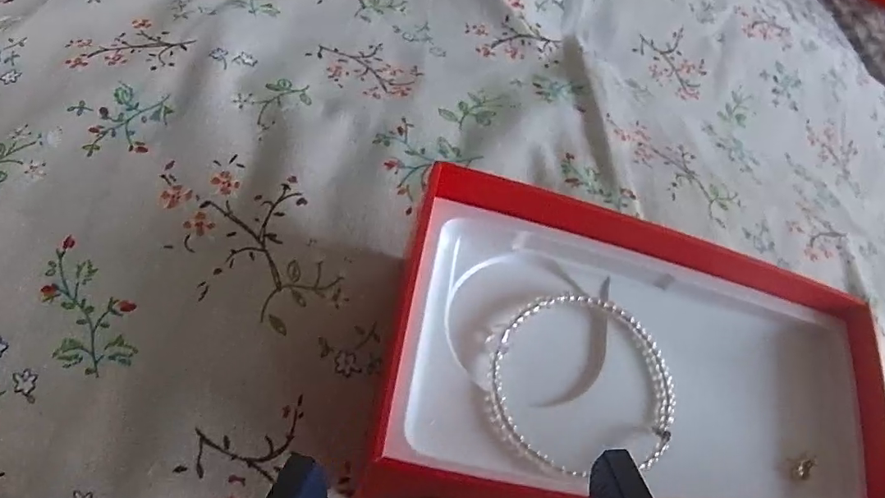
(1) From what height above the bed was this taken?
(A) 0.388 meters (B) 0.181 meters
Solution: (B)
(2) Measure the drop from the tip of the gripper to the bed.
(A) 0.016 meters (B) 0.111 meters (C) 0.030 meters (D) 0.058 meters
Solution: (D)
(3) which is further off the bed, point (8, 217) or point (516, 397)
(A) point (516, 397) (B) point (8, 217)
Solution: (A)
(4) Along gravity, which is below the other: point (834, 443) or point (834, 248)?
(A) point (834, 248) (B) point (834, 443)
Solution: (A)
